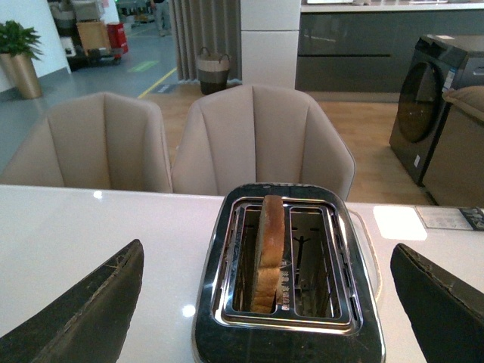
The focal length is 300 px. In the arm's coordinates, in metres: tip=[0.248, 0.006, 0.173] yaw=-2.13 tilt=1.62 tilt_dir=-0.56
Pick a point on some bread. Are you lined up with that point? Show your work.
Bread: pixel (269, 242)
Spot straight below the gripper: below the picture
Offset right in the picture ≈ 0.014 m
Offset up in the picture ≈ 0.135 m
Picture right, in the arm's axes = (cos(yaw), sin(yaw)) = (cos(-2.13), sin(-2.13)) = (-0.531, -0.848)
Picture up, in the arm's axes = (-sin(yaw), cos(yaw)) = (0.848, -0.531)
Move = offset right × picture right + offset up × picture up = 0.014 × (-0.531, -0.848) + 0.135 × (0.848, -0.531) = (0.107, -0.084) m
Goal = tip + move = (0.248, 0.006) + (0.107, -0.084) = (0.355, -0.078) m
Length of the move = √(0.107² + (-0.084)²) = 0.136 m
Lined up (within 0.02 m)? 0.136 ≥ 0.02, so no
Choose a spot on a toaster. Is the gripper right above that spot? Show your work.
Toaster: pixel (323, 321)
Spot straight below the gripper: below the picture
Offset right in the picture ≈ 0.053 m
Offset up in the picture ≈ 0.084 m
Picture right, in the arm's axes = (cos(yaw), sin(yaw)) = (cos(-2.13), sin(-2.13)) = (-0.531, -0.848)
Picture up, in the arm's axes = (-sin(yaw), cos(yaw)) = (0.848, -0.531)
Move = offset right × picture right + offset up × picture up = 0.053 × (-0.531, -0.848) + 0.084 × (0.848, -0.531) = (0.043, -0.090) m
Goal = tip + move = (0.248, 0.006) + (0.043, -0.090) = (0.291, -0.084) m
Length of the move = √(0.043² + (-0.090)²) = 0.100 m
Lined up (within 0.02 m)? 0.100 ≥ 0.02, so no
